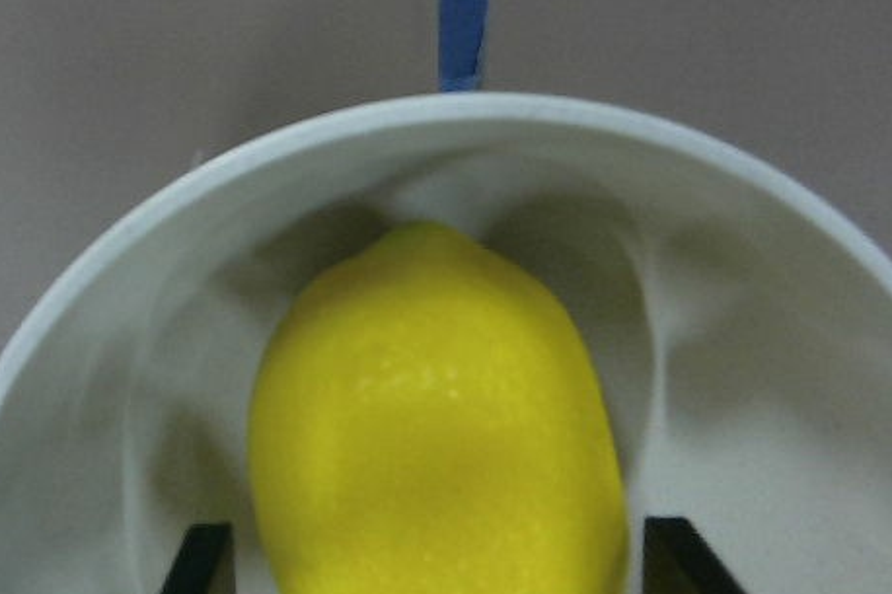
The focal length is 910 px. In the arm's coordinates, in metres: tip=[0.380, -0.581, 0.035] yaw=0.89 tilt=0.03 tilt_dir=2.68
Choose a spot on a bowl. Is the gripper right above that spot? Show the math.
Bowl: at (795, 404)
Going straight down, the gripper lands at: (434, 559)
Error right in the image ≈ 0.075 m
Error up in the image ≈ 0.019 m
Image right, in the arm's axes = (cos(yaw), sin(yaw)) = (cos(0.89), sin(0.89)) = (0.629, 0.777)
Image up, in the arm's axes = (-sin(yaw), cos(yaw)) = (-0.777, 0.629)
Move = error right × image right + error up × image up = 0.075 × (0.629, 0.777) + 0.019 × (-0.777, 0.629) = (0.032, 0.070) m
Target = tip + move = (0.380, -0.581) + (0.032, 0.070) = (0.412, -0.511) m
Length of the move = √(0.032² + 0.070²) = 0.077 m
Lined up (within 0.02 m)? 0.077 ≥ 0.02, so no
